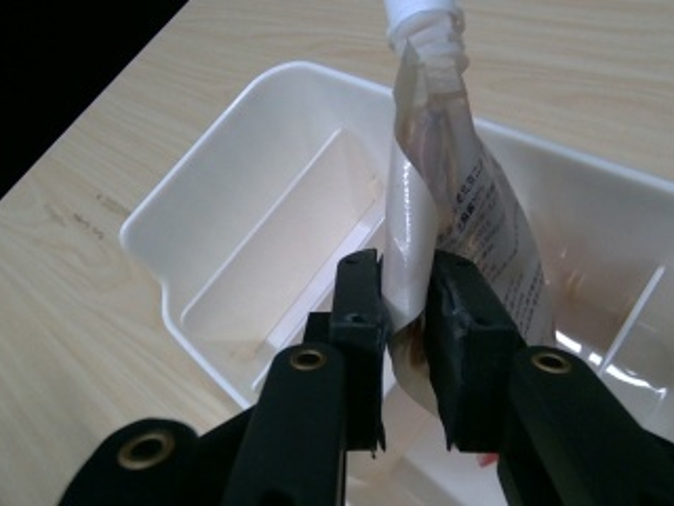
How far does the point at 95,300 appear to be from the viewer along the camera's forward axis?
0.335 metres

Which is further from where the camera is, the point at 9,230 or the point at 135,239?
the point at 9,230

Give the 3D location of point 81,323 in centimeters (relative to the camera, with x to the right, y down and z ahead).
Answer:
(-18.0, 5.0, 32.9)

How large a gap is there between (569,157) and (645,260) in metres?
0.050

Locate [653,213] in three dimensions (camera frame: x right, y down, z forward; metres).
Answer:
(0.102, -0.013, 0.141)

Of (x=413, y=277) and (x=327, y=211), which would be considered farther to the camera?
(x=327, y=211)

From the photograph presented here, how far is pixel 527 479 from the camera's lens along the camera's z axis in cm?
6.3

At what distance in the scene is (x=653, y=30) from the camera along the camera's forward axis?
26.6cm

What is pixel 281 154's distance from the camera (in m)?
0.251

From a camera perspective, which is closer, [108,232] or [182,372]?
[182,372]

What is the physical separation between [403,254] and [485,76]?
257mm

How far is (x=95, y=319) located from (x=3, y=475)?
106mm

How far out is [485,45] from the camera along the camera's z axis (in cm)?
31.0

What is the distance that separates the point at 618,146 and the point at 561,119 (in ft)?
0.119

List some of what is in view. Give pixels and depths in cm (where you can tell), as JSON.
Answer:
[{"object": "clear soft pouch", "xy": [460, 199]}, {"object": "white divided tray", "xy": [228, 159], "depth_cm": 23.3}]

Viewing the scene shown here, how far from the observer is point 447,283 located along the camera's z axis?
86 millimetres

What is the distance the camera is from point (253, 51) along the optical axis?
407mm

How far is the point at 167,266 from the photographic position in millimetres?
232
